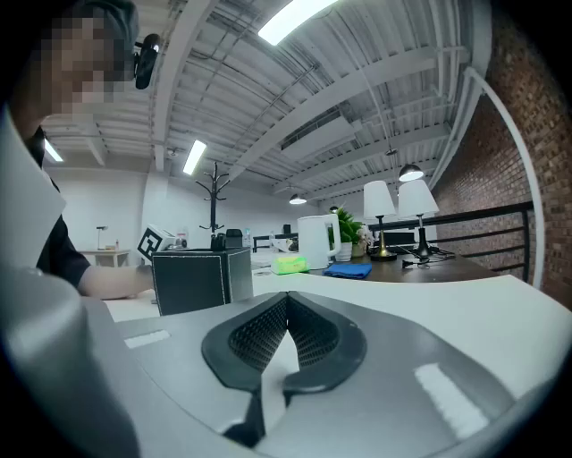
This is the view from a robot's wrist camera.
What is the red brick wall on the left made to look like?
The brick wall is on the right side of the photo, not the left.
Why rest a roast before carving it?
Resting lets the juices settle back into the meat, so less runs out when it is cut.
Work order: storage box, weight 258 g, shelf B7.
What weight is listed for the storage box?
258 g
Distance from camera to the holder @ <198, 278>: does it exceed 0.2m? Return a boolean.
False
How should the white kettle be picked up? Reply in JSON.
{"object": "white kettle", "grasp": "by the handle", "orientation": "keep upright", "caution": "it may hold hot water"}
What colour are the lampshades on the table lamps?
The lampshades are white.
